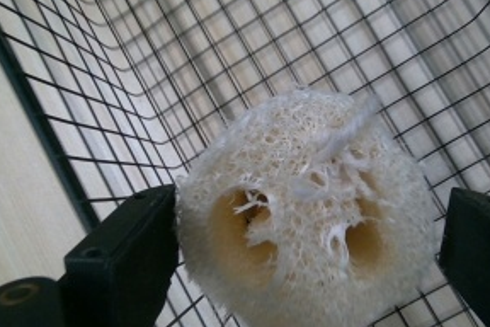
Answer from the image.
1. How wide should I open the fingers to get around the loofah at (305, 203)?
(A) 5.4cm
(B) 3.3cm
A
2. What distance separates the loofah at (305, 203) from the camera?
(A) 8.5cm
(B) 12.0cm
A
